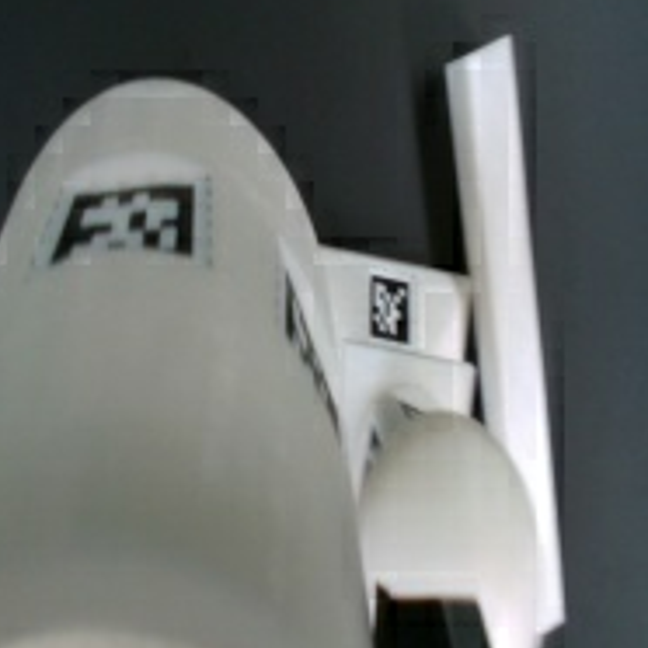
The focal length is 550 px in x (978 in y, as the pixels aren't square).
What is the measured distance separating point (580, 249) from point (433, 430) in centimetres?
16.6

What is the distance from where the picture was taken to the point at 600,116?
11.36 inches

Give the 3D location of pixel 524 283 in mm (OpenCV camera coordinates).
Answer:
(94, -11, 261)

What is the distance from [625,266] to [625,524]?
0.275 feet

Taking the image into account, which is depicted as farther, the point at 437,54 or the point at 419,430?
the point at 437,54

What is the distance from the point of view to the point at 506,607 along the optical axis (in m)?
0.161

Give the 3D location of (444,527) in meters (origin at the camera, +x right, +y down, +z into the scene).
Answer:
(0.036, 0.034, 0.164)

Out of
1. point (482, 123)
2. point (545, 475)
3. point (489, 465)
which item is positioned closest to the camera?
point (489, 465)

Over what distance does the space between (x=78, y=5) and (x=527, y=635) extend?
24.3 cm

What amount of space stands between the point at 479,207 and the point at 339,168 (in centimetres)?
6.9

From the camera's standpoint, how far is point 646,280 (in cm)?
30.1

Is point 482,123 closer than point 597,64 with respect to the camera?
Yes

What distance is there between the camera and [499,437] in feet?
0.911

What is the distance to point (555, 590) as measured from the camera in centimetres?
28.4

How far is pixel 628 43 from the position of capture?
285 mm

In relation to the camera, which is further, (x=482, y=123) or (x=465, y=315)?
(x=465, y=315)

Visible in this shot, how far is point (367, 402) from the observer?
230 millimetres

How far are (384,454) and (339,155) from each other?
12.7 centimetres

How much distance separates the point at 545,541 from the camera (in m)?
0.280

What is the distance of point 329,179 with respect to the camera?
0.279m

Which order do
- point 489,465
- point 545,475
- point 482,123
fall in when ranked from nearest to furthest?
point 489,465 → point 482,123 → point 545,475

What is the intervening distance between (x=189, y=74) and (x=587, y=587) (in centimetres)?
26.9

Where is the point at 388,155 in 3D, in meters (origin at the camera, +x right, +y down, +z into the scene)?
(0.033, -0.048, 0.281)
